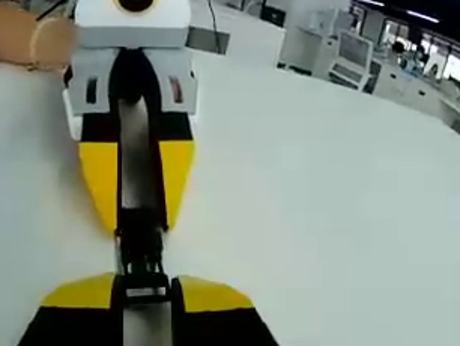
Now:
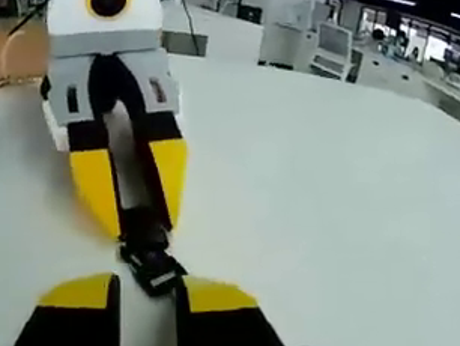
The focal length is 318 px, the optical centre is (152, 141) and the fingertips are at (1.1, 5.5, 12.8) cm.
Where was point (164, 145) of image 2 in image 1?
[173, 145]
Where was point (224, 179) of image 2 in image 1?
[232, 173]
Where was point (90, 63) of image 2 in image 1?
[115, 56]
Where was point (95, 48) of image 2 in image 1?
[120, 42]
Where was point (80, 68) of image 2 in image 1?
[104, 60]
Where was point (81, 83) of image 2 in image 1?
[103, 75]
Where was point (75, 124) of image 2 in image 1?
[91, 114]
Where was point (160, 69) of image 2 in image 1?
[181, 69]
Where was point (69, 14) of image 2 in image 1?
[97, 7]
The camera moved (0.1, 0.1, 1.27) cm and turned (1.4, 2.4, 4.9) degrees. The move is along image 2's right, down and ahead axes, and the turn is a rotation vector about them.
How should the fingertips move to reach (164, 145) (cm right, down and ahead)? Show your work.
In image 1: (173, 145)
Lens distortion: small
Corrected for the turn = (173, 145) rotated by (-1.4, -2.4, -4.9) degrees = (160, 152)
Disparity in y = 152 - 145 = 7 px, too small to triangulate
Estimated depth ~ 18.2 cm
Right of the camera = (x - centre x) * depth / focal length = (164 - 152) * 18.2 / 318 = 0.7 cm
Down from the camera = (y - centre y) * depth / focal length = (145 - 141) * 18.2 / 318 = 0.2 cm
Offset = (right, down, depth) - fingertips = (0.7, 0.2, 18.2) - (1.1, 5.5, 12.8) = (-0.4, -5.3, 5.4) cm
If I closed now, would that point be between the fingertips? no
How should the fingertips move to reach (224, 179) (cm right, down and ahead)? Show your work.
In image 1: (232, 173)
Lens distortion: small
Corrected for the turn = (232, 173) rotated by (-1.4, -2.4, -4.9) degrees = (221, 174)
Disparity in y = 174 - 179 = -5 px, too small to triangulate
Estimated depth ~ 22.3 cm
Right of the camera ~ 5.2 cm
Down from the camera ~ 2.8 cm
Offset = (right, down, depth) - fingertips = (5.2, 2.8, 22.3) - (1.1, 5.5, 12.8) = (4.1, -2.7, 9.5) cm
If I closed now, would that point be between the fingertips? no
